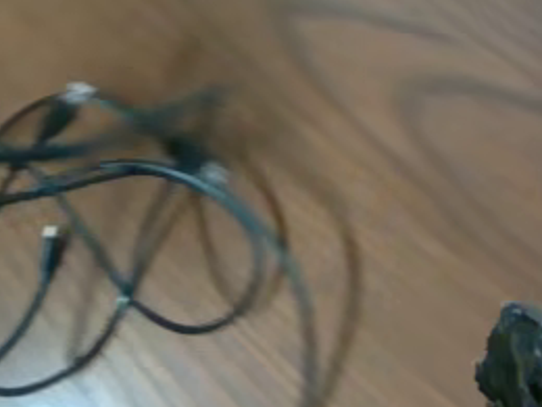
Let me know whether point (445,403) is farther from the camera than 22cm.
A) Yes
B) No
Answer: A)
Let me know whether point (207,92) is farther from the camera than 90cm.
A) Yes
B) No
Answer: B)
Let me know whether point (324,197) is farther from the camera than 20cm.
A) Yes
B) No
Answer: A)
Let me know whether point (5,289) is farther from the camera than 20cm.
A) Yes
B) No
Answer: A)
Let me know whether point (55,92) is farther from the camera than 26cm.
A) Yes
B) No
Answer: A)
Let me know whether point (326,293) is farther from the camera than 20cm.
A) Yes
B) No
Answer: A)
